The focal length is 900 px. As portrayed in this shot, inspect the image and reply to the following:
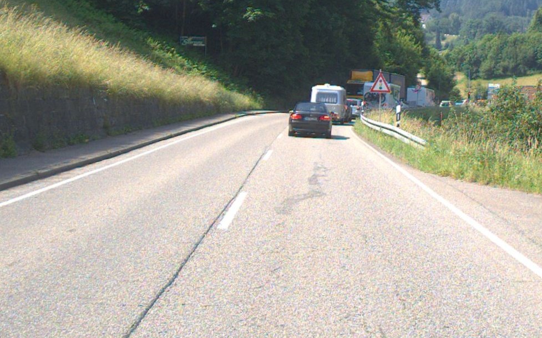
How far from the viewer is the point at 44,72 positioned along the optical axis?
22506mm

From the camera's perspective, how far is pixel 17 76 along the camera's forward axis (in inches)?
808

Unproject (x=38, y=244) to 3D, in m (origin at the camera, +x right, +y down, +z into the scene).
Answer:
(-2.33, 0.71, 9.25)

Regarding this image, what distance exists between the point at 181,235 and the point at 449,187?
7.39 m

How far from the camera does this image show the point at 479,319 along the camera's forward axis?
6.38 m

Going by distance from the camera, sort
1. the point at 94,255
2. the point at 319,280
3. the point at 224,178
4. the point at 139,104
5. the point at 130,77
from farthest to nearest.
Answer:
the point at 139,104 → the point at 130,77 → the point at 224,178 → the point at 94,255 → the point at 319,280

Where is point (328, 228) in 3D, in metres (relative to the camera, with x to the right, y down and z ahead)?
(0.69, 0.67, 10.73)

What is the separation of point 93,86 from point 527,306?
22.5 metres

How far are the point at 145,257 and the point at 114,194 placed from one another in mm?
5388

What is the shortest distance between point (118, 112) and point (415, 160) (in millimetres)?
13271

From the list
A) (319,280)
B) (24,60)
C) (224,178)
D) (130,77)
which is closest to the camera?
(319,280)

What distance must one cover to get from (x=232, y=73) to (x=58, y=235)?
213ft

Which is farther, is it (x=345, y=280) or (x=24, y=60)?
(x=24, y=60)

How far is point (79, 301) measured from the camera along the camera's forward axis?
6.77 meters

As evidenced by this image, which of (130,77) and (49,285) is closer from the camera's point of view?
(49,285)

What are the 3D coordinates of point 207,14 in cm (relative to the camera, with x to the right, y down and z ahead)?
(-549, -1267, 7657)

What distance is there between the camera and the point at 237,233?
10.1m

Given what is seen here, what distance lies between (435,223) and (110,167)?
31.1 ft

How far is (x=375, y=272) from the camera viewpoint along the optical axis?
799 centimetres

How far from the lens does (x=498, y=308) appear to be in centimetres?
670

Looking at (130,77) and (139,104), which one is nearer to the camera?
(130,77)

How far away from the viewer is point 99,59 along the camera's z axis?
28.8 m

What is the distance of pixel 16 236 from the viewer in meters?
9.82
